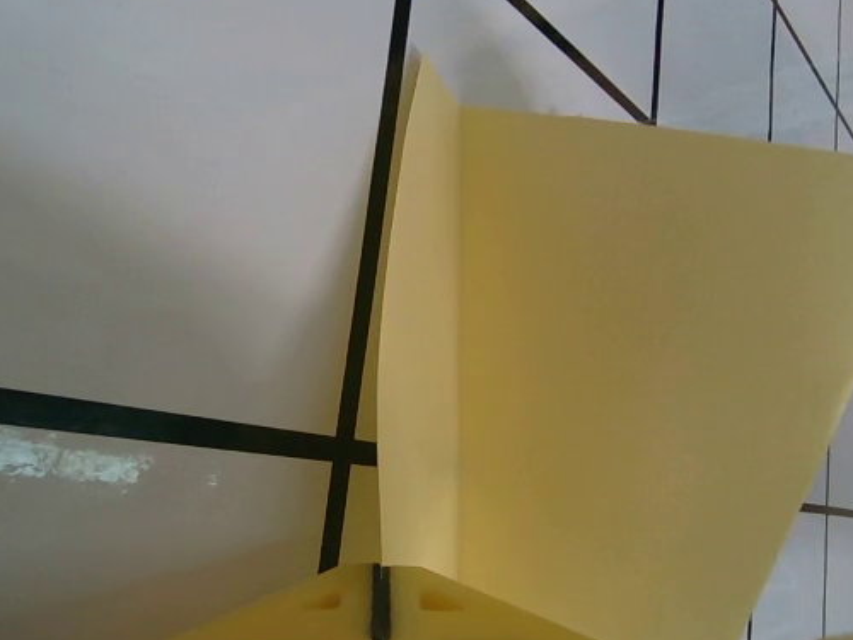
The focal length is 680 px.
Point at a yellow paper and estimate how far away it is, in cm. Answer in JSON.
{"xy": [650, 304], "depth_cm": 11.8}
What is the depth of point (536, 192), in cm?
12.4
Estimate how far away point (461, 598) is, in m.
0.079
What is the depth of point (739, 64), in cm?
24.1
